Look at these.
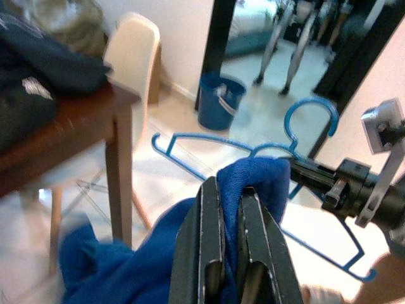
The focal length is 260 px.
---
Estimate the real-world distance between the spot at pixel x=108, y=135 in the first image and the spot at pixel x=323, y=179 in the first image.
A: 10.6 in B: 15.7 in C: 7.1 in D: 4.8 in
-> B
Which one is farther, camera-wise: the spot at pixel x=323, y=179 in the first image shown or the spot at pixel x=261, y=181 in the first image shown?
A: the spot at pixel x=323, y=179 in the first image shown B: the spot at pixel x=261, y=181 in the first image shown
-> A
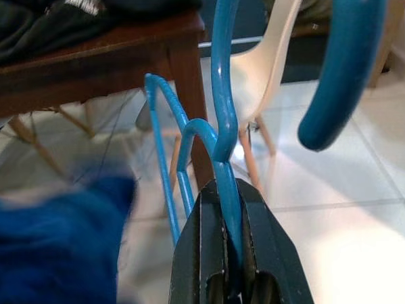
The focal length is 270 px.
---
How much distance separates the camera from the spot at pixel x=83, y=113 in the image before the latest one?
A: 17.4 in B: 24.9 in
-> A
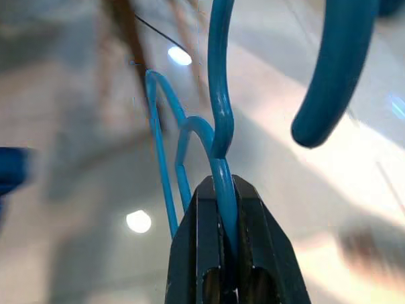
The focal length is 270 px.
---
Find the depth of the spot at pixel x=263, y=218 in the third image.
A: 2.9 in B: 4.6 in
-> A
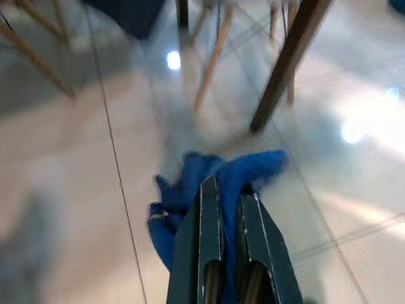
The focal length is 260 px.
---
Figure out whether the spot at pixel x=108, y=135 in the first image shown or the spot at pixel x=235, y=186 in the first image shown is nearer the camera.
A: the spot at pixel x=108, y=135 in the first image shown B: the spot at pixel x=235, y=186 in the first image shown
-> B
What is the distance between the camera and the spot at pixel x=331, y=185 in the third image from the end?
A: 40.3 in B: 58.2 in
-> A
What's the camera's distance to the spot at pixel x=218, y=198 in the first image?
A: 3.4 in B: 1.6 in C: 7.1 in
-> A
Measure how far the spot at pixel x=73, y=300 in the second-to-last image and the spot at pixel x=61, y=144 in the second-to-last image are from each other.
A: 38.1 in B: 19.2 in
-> B
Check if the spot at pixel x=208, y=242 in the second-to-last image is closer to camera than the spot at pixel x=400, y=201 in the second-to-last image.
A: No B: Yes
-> B
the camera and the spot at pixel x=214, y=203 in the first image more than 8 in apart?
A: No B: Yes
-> A
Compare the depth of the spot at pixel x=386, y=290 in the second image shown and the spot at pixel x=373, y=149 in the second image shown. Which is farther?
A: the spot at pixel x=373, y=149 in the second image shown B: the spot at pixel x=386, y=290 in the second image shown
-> A
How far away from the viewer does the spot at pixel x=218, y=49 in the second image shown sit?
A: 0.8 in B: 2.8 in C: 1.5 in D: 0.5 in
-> B
